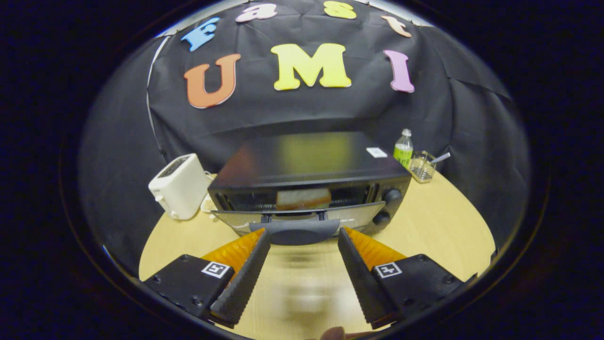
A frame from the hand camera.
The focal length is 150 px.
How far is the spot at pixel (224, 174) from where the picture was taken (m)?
0.226 m
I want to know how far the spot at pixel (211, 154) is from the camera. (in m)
0.653 m
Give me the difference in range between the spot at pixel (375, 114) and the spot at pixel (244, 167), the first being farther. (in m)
0.391 m
